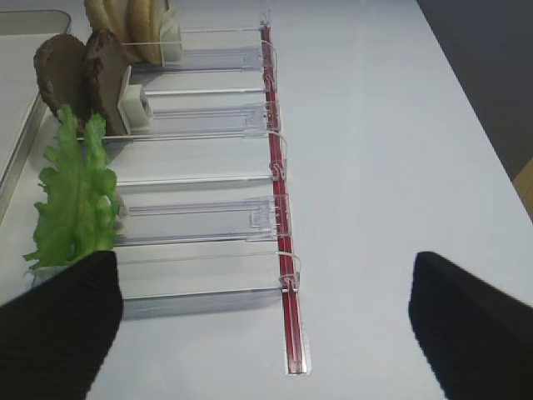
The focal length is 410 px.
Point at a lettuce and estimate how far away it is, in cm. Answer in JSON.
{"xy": [75, 196], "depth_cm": 25.2}
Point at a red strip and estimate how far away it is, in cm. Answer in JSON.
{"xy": [280, 206], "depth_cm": 34.2}
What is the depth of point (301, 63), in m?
0.460
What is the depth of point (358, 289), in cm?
29.8
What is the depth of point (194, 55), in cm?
46.7
